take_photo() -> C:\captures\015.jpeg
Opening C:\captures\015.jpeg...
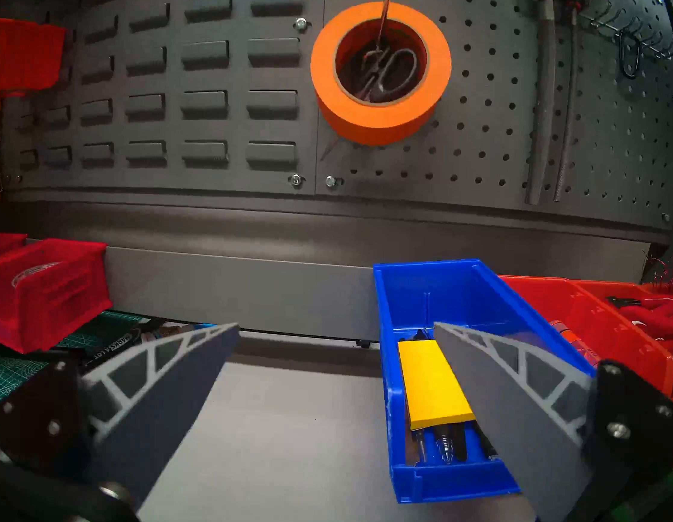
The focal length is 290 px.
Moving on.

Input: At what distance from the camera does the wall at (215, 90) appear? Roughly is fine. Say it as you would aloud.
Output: Twenty-eight centimetres.
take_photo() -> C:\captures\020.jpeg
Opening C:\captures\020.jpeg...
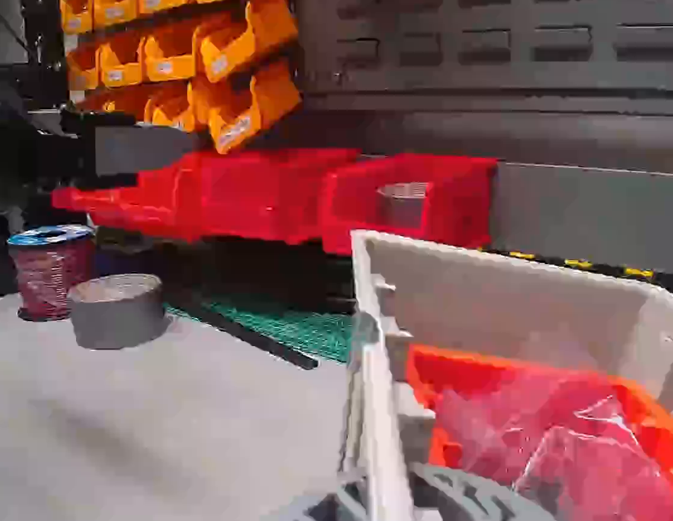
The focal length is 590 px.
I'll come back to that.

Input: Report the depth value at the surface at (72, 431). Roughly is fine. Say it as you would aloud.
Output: Forty-two centimetres.
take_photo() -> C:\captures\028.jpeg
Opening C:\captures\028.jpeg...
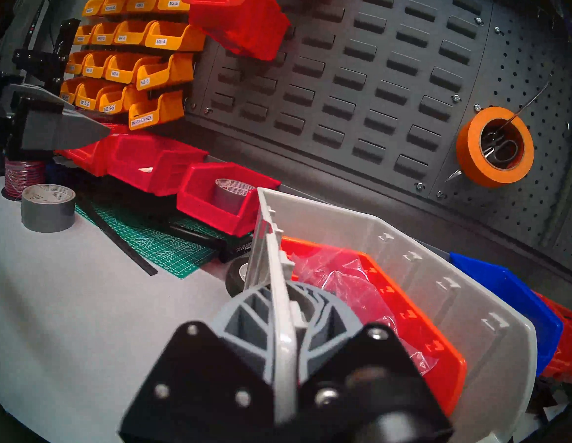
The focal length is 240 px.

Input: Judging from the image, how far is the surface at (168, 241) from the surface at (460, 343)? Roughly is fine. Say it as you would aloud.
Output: Forty-three centimetres.
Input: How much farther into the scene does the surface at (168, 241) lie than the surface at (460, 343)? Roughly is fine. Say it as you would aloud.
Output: Twenty-eight centimetres.
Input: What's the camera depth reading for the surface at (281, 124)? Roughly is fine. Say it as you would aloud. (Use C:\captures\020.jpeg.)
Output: Seventy-three centimetres.
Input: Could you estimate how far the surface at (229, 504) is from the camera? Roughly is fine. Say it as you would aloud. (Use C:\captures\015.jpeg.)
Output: Twenty-one centimetres.
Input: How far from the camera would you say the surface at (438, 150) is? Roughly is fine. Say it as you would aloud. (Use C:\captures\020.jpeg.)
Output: Sixty-two centimetres.
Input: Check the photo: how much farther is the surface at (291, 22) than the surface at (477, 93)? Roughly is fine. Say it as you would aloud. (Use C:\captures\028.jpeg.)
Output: Six centimetres.
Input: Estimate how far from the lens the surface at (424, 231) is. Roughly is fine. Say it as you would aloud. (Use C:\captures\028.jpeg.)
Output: Forty-one centimetres.
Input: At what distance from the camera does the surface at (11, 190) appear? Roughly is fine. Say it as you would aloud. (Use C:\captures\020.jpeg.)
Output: Thirty centimetres.
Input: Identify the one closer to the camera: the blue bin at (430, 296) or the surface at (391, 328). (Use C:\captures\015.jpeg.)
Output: The surface at (391, 328).
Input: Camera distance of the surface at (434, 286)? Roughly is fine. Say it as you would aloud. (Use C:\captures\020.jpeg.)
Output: Twenty-five centimetres.
